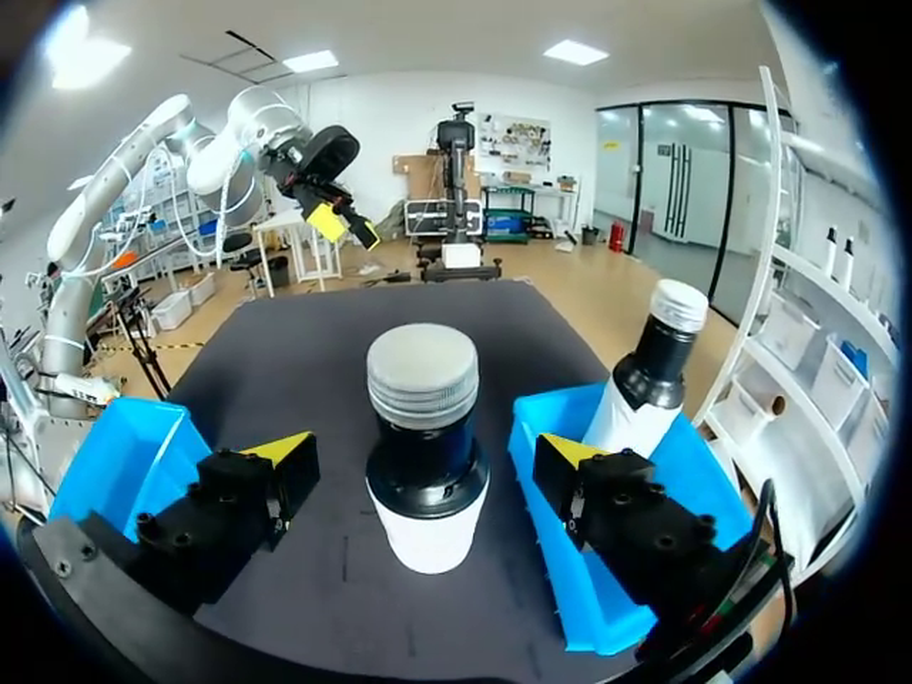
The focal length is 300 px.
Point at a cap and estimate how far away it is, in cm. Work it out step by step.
Pixel: (422, 364)
Edge pixels: (368, 376), (478, 376)
Span in pixels = 478 − 368 = 110 px
Physical span ≈ 3.7 cm
Depth = focal length × physical span ÷ span in pixels = 300 × 3.7 ÷ 110 = 10.1 cm
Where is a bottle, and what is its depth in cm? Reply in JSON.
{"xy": [641, 402], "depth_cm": 16.0}
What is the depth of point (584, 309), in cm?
219.4
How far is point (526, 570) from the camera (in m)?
0.179
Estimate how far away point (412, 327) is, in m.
0.116
